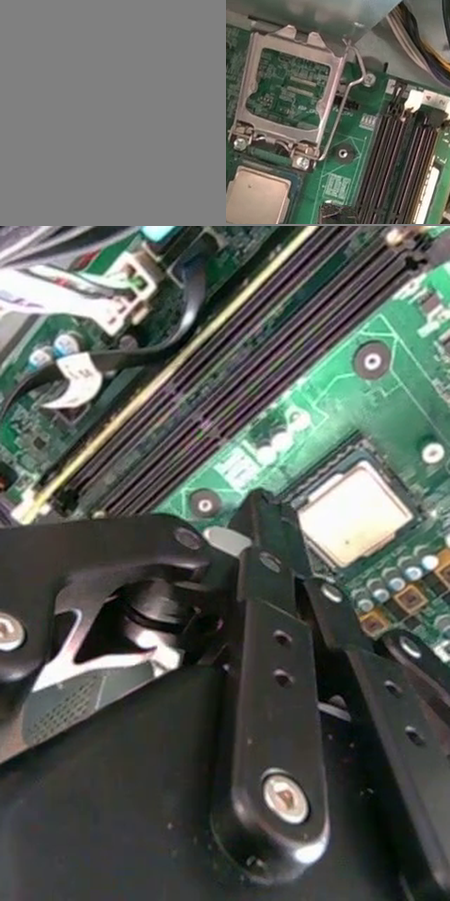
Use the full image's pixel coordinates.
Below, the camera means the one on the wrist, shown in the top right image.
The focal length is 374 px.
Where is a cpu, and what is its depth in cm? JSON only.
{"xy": [259, 199], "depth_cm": 20.1}
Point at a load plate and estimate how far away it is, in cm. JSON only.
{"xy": [290, 90], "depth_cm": 21.0}
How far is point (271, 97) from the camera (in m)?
0.210
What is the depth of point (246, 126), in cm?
20.5
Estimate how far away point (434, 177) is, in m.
0.188
